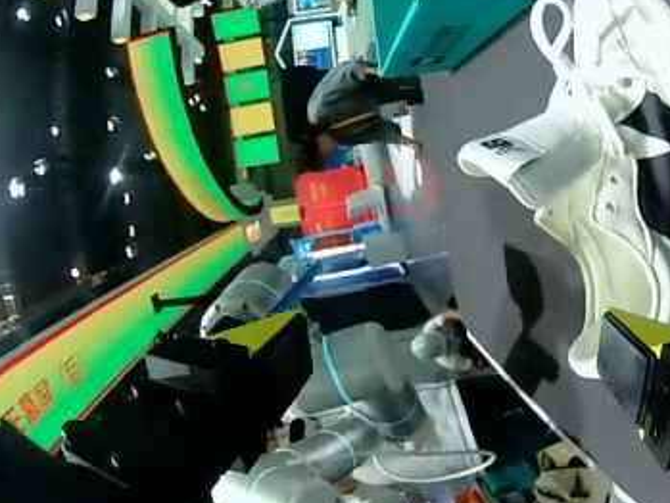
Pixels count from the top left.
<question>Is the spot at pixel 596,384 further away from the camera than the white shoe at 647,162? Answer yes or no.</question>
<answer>yes</answer>
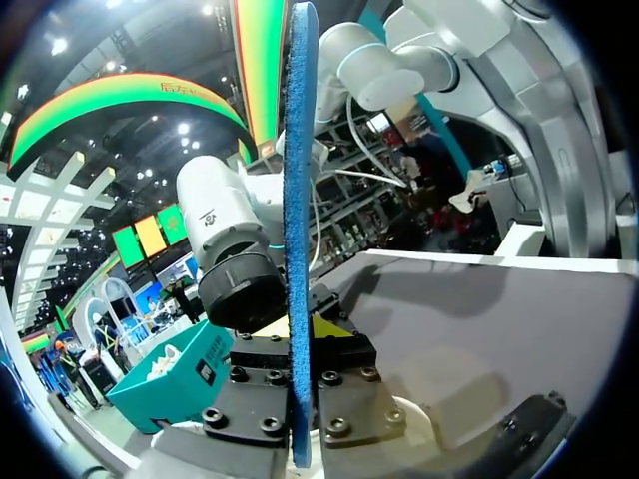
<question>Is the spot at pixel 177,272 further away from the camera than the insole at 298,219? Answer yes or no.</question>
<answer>yes</answer>
